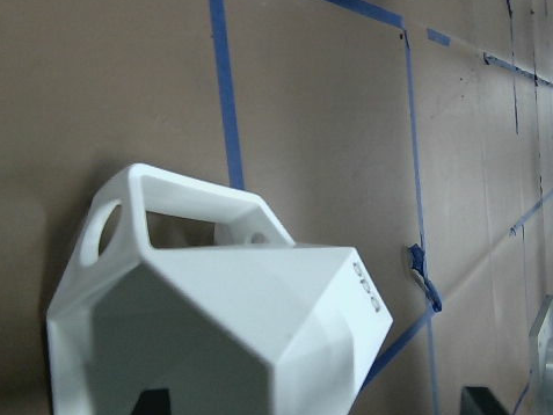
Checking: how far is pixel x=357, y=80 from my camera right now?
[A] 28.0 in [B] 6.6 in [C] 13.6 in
[C]
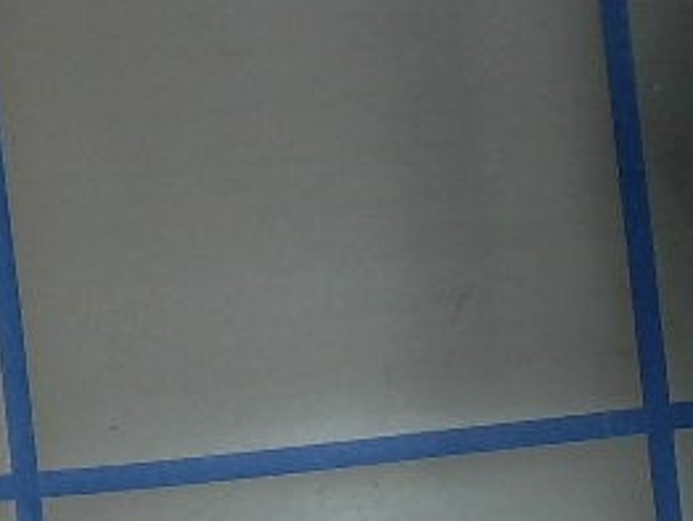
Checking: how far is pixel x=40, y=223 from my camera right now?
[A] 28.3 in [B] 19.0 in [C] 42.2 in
[B]
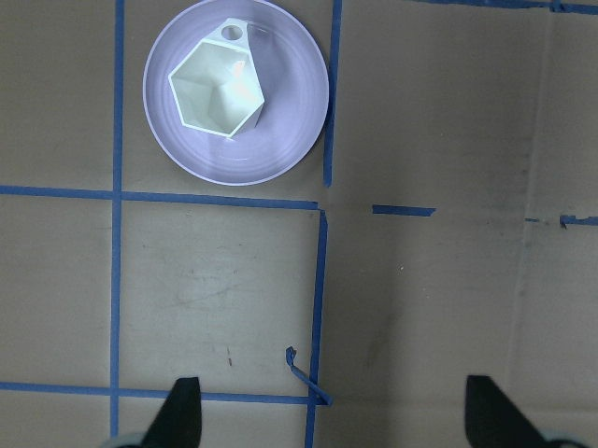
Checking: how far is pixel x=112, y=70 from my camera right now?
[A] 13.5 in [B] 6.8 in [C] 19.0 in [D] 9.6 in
[C]
